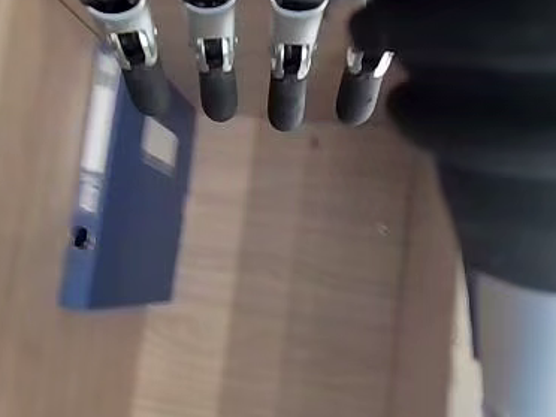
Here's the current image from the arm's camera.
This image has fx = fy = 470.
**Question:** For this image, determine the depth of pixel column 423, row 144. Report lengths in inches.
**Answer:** Around 2.7 inches.

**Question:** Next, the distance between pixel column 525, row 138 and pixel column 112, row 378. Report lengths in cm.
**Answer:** Around 53.4 centimetres.

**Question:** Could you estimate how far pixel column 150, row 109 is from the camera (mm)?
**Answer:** Around 171 millimetres.

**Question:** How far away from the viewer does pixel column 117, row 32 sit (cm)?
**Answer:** Around 13.1 centimetres.

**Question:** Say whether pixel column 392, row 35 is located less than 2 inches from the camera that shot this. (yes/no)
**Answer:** No.

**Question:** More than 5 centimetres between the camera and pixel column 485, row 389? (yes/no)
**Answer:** Yes.

